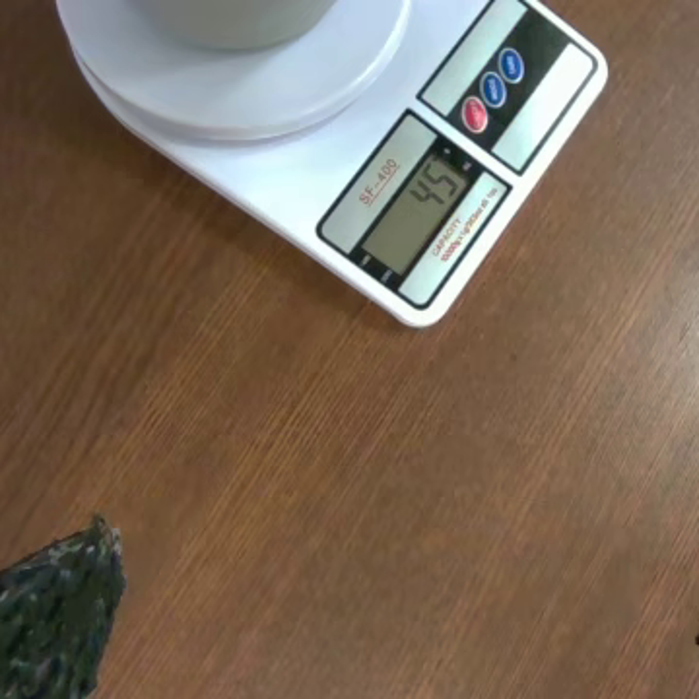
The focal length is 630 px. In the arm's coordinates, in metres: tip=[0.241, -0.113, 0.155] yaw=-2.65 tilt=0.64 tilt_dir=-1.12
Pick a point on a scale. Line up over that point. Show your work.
Scale: at (377, 133)
Where the gripper would land: (410, 503)
Gap right in the image: about -0.015 m
Gap up in the image: about 0.152 m
Image right, in the arm's axes = (cos(yaw), sin(yaw)) = (cos(-2.65), sin(-2.65)) = (-0.882, -0.472)
Image up, in the arm's axes = (-sin(yaw), cos(yaw)) = (0.472, -0.882)
Move = gap right * image right + gap up * image up = -0.015 * (-0.882, -0.472) + 0.152 * (0.472, -0.882) = (0.085, -0.127) m
New position = tip + move = (0.241, -0.113) + (0.085, -0.127) = (0.326, -0.240) m
Length of the move = sqrt(0.085^2 + (-0.127)^2) = 0.153 m
Lined up before the move (within 0.02 m)? 0.153 >= 0.02, so no
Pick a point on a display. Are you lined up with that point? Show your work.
Display: at (399, 235)
Where the gripper would land: (410, 503)
Gap right in the image: about -0.005 m
Gap up in the image: about 0.109 m
Image right, in the arm's axes = (cos(yaw), sin(yaw)) = (cos(-2.65), sin(-2.65)) = (-0.882, -0.472)
Image up, in the arm's axes = (-sin(yaw), cos(yaw)) = (0.472, -0.882)
Move = gap right * image right + gap up * image up = -0.005 * (-0.882, -0.472) + 0.109 * (0.472, -0.882) = (0.056, -0.094) m
New position = tip + move = (0.241, -0.113) + (0.056, -0.094) = (0.297, -0.207) m
Length of the move = sqrt(0.056^2 + (-0.094)^2) = 0.109 m
Lined up (within 0.02 m)? 0.109 >= 0.02, so no
